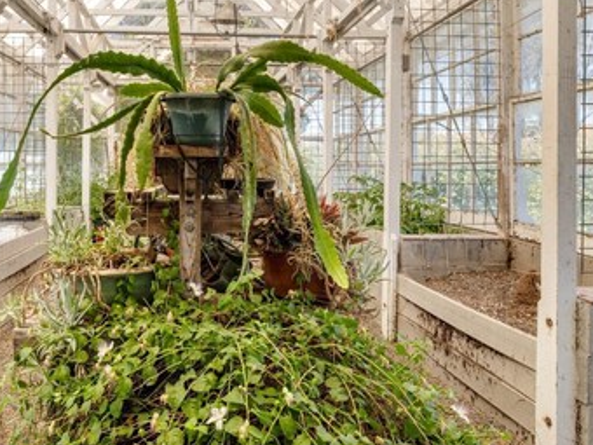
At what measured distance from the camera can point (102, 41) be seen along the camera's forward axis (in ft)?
19.7

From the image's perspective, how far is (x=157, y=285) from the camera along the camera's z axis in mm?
1524

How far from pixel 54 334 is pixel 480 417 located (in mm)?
1974

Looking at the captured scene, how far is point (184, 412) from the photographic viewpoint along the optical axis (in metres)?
1.06

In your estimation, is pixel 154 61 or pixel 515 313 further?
pixel 515 313

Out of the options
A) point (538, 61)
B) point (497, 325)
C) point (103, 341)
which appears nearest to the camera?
point (103, 341)

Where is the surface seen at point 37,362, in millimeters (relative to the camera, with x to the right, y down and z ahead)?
(-643, 345, 1297)

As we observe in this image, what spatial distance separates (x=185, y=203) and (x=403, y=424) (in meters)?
0.78

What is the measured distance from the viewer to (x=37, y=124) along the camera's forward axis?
630cm

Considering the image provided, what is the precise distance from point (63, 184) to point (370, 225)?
453 cm

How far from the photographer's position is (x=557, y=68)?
1901 millimetres

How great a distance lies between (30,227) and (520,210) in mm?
4290

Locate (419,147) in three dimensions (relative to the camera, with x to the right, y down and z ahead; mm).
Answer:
(1323, -846, 6118)

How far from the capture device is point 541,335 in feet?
6.72

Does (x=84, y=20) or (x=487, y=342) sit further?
(x=84, y=20)

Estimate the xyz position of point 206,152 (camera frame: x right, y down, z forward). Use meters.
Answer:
(-0.25, -0.19, 1.42)

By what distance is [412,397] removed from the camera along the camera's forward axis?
50.8 inches

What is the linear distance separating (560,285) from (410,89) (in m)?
4.14

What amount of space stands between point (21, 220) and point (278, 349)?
4655mm

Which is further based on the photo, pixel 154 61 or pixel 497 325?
pixel 497 325

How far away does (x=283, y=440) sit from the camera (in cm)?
107

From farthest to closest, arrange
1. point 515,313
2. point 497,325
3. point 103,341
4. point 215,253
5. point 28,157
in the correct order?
1. point 28,157
2. point 515,313
3. point 497,325
4. point 215,253
5. point 103,341

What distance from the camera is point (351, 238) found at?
184 centimetres
